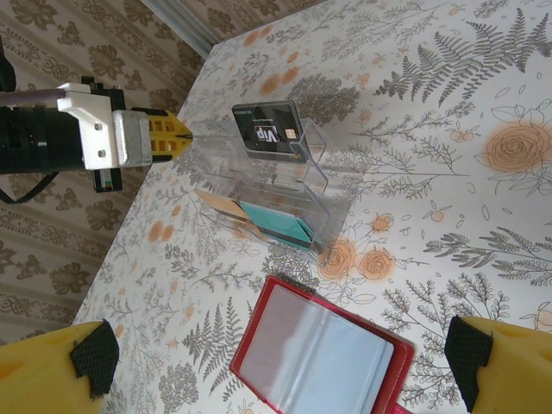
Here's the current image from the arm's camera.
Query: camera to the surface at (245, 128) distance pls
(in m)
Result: Approx. 0.327 metres.
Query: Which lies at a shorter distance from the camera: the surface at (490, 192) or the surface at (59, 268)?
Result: The surface at (490, 192).
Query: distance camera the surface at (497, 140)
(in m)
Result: Approx. 0.270 metres.
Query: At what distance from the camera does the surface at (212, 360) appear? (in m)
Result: Approx. 0.364 metres.
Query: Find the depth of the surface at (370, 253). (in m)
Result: Approx. 0.300 metres.
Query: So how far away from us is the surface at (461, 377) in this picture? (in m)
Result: Approx. 0.088 metres.
